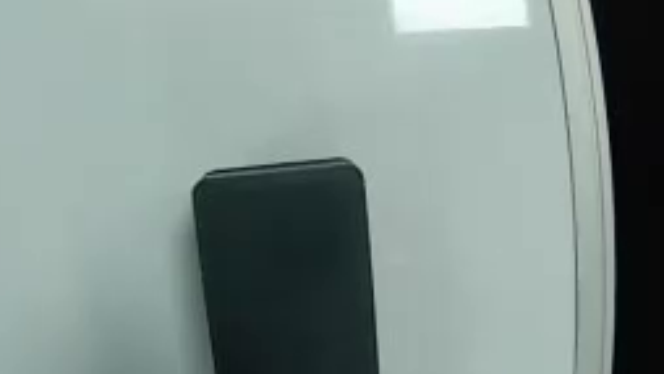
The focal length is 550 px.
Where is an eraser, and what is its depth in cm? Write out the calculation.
Pixel: (291, 338)
Edge pixels: (210, 349), (374, 334)
Span in pixels = √((374 − 210)² + (349 − 334)²) = 165 px
Real span ≈ 4.6 cm
Distance from the camera = focal length × real span ÷ span in pixels = 550 × 4.6 ÷ 165 = 15.3 cm
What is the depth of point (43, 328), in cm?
19.1
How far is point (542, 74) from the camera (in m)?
0.177
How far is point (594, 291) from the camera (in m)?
0.181
